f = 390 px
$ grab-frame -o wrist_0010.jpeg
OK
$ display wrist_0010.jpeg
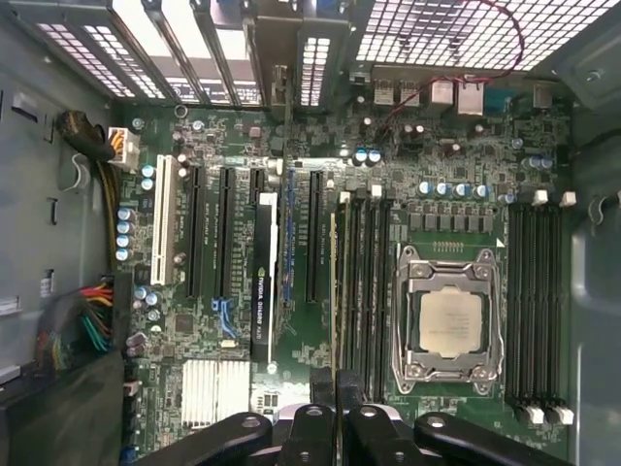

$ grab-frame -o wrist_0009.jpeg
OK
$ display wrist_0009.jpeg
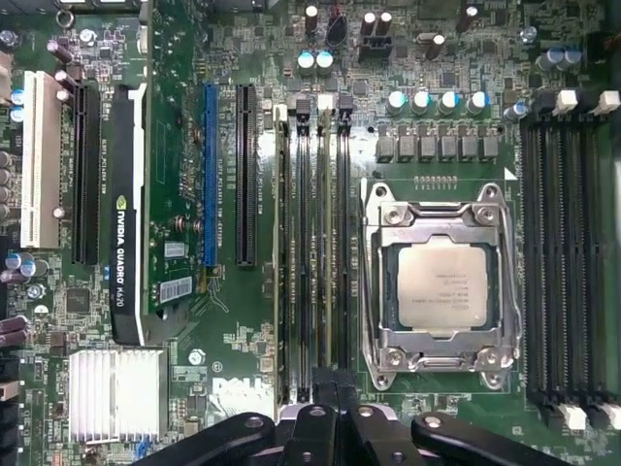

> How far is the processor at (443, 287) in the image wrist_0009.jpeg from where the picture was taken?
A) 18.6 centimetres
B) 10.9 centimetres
A
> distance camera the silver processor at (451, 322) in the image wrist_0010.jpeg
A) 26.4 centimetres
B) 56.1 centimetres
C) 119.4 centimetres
A
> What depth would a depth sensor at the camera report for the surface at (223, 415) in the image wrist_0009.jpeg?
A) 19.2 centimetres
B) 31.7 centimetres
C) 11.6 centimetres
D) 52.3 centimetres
A
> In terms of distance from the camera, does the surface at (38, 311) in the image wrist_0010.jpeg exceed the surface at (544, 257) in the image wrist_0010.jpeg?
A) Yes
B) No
B
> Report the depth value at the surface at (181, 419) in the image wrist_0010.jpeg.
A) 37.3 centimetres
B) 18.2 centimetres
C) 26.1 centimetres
C
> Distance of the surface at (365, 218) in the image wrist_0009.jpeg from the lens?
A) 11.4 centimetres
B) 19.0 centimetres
B
